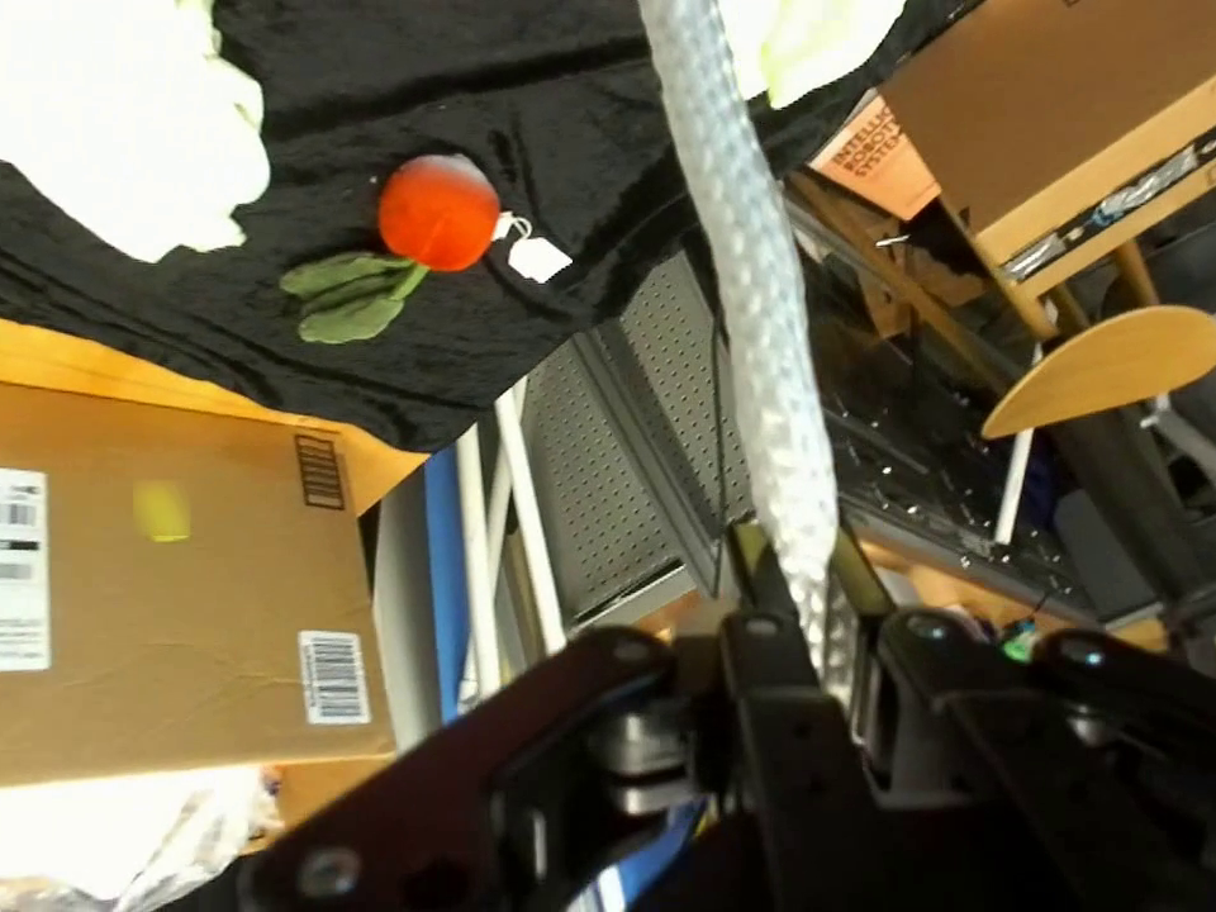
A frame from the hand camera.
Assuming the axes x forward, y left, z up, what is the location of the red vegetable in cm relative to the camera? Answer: (61.1, 12.0, 17.0)
